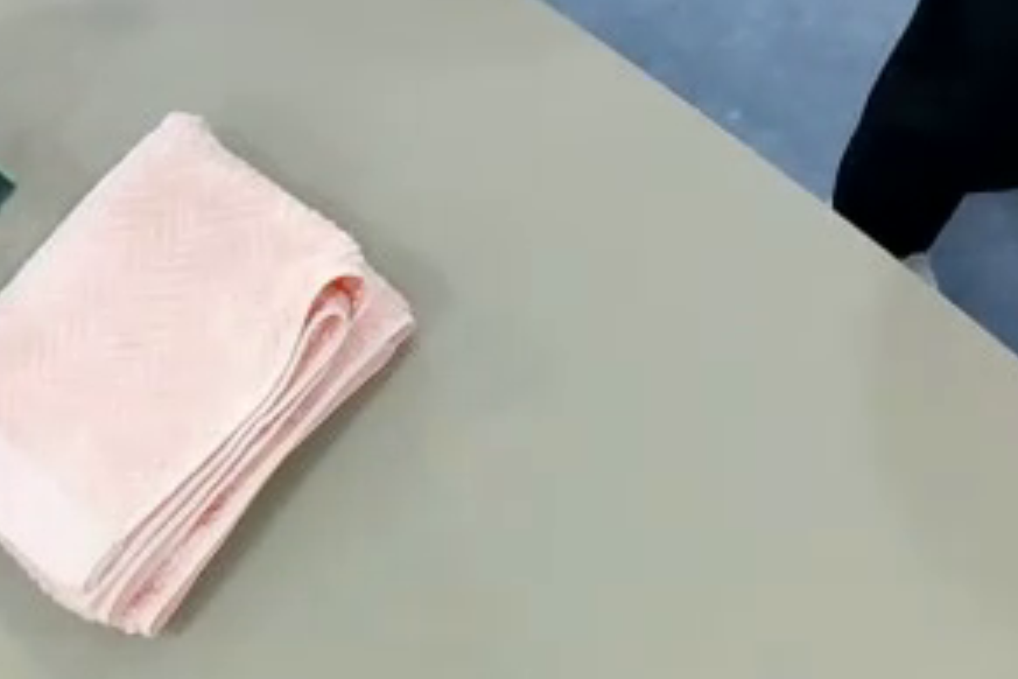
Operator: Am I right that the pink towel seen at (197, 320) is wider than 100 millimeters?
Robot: Yep.
